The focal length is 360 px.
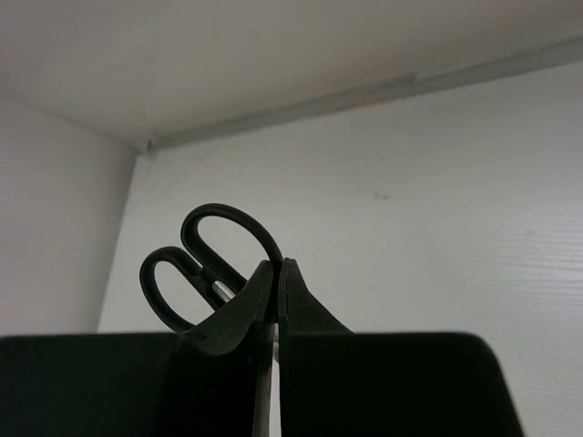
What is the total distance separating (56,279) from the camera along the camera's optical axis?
63.6 centimetres

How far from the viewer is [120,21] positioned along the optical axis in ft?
1.313

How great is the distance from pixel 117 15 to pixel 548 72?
0.453m

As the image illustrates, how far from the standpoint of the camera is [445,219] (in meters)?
0.362

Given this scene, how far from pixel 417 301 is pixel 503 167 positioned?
0.505 feet

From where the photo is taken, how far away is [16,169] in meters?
0.603

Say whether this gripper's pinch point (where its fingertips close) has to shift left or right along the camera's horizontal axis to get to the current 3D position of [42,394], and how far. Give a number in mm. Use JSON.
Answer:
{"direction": "left", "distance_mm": 16}

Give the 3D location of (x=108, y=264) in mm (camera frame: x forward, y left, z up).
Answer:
(716, 369, -87)

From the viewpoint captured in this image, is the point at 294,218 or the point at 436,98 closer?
the point at 436,98

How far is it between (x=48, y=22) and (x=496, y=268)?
552 millimetres

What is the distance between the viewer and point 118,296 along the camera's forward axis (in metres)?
0.646

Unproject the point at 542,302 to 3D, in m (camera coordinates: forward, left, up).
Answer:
(0.299, -0.209, -0.069)

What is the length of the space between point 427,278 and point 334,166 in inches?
7.11

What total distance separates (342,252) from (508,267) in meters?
0.167

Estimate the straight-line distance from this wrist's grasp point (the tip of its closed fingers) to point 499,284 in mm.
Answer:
259

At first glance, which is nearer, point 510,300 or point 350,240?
point 510,300

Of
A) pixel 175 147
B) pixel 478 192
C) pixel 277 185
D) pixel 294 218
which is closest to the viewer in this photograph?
pixel 478 192

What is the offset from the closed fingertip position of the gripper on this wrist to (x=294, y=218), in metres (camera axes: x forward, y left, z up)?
(0.321, -0.007, 0.022)

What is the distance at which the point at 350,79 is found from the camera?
45.5cm

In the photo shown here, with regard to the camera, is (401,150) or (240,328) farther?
(401,150)

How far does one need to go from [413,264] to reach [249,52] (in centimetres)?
30.8

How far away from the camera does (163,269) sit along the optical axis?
1.953 feet

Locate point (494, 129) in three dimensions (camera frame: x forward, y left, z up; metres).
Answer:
(0.360, -0.202, 0.092)

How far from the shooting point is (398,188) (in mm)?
400

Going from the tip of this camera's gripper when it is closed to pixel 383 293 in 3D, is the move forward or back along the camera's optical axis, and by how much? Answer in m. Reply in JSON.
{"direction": "forward", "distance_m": 0.228}

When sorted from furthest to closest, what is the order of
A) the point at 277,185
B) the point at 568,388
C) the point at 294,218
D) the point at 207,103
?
the point at 207,103, the point at 277,185, the point at 294,218, the point at 568,388

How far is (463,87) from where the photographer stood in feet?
1.284
